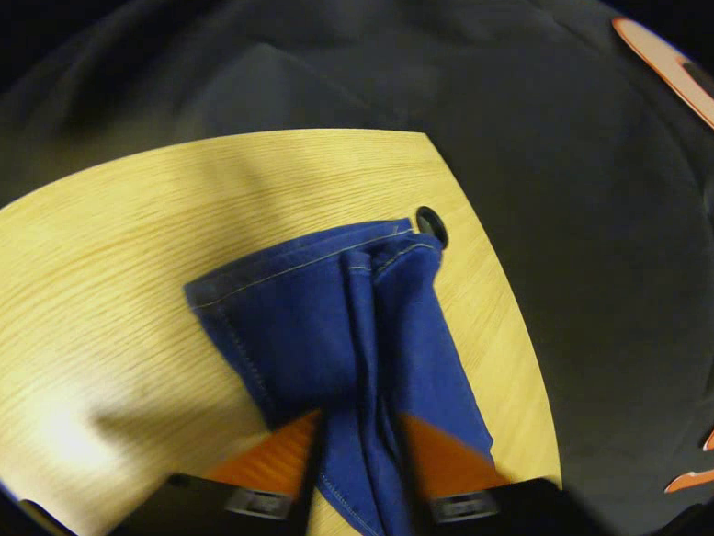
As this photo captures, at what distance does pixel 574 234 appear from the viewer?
0.318 m

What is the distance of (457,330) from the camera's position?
287mm

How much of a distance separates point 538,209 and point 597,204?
9.0 centimetres

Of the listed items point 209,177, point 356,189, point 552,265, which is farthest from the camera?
point 552,265

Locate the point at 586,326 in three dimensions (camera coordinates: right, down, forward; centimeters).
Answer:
(36.1, 9.4, 35.0)

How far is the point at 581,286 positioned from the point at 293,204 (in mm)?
402

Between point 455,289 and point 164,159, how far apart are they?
0.992 ft

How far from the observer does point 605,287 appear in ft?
1.009

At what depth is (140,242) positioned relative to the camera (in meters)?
0.126

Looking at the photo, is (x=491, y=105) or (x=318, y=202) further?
(x=491, y=105)

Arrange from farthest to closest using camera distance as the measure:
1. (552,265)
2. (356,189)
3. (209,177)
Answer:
(552,265) > (356,189) > (209,177)

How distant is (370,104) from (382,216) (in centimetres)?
30.7

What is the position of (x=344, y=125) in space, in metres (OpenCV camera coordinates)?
(-0.024, -0.298, 0.482)

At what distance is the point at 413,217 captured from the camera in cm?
30.3

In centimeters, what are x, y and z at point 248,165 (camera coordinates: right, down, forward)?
(-7.6, -8.4, 18.8)

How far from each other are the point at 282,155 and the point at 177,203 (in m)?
0.098

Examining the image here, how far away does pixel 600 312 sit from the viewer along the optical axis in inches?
12.77

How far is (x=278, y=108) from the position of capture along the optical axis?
47.7 centimetres

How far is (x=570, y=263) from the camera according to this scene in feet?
1.112

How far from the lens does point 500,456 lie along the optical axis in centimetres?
27.8

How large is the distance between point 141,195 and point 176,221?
0.031 metres

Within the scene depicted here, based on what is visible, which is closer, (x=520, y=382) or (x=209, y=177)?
(x=209, y=177)

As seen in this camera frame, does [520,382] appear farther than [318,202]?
Yes
